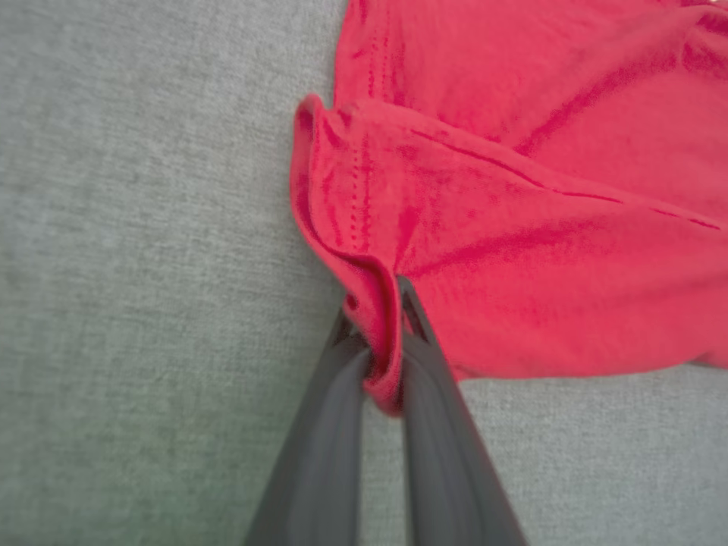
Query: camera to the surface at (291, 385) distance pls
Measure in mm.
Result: Looks like 98 millimeters.
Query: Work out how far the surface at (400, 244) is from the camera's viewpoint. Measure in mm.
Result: Close to 106 millimeters.
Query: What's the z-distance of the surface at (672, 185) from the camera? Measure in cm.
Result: Maybe 15.4 centimeters.
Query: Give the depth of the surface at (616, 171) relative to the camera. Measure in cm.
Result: Roughly 14.6 centimeters from the viewpoint.
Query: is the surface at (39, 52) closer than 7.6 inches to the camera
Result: yes
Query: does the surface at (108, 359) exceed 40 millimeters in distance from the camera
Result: yes
